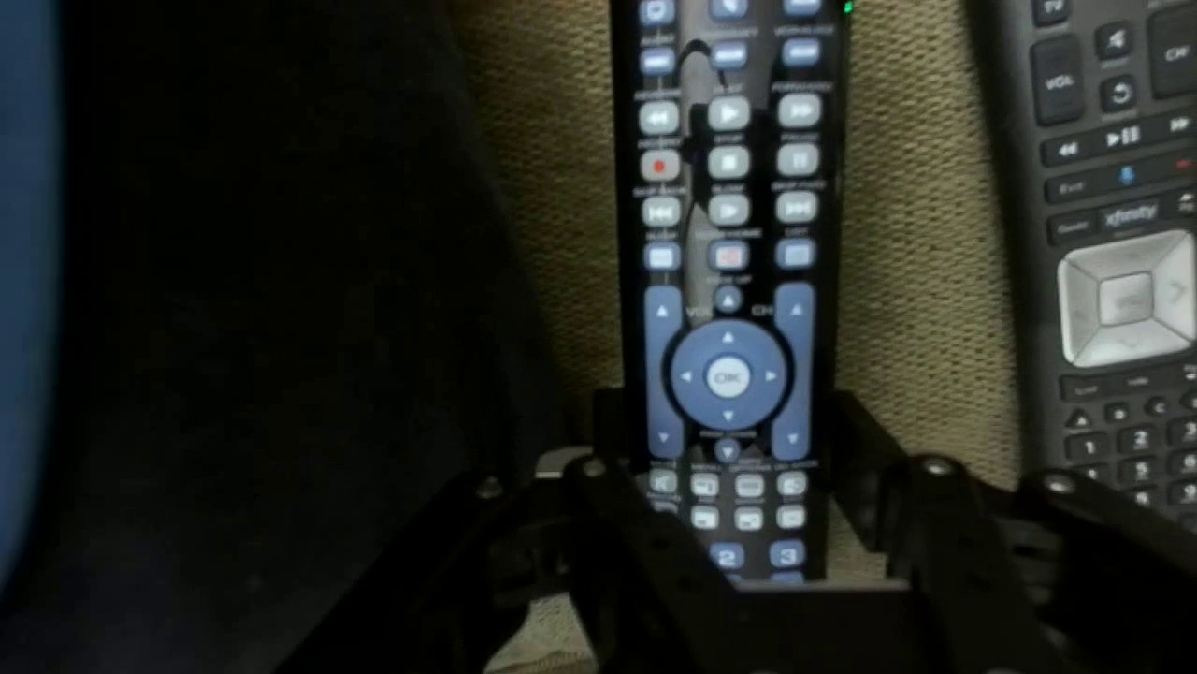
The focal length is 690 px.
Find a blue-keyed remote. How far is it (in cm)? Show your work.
Location: (728, 290)
Edges: (621, 291), (835, 291)
Span in the image = 835 - 621 = 214 px
Actual span ~ 4.4 cm
Distance = focal length * actual span / span in the image = 690 * 4.4 / 214 = 14.2 cm
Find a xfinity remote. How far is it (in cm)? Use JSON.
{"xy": [1121, 300], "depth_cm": 18.4}
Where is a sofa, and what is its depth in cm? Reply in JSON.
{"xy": [920, 244], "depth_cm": 20.6}
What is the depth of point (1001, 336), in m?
0.21
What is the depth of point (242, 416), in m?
0.10
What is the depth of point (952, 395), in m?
0.22
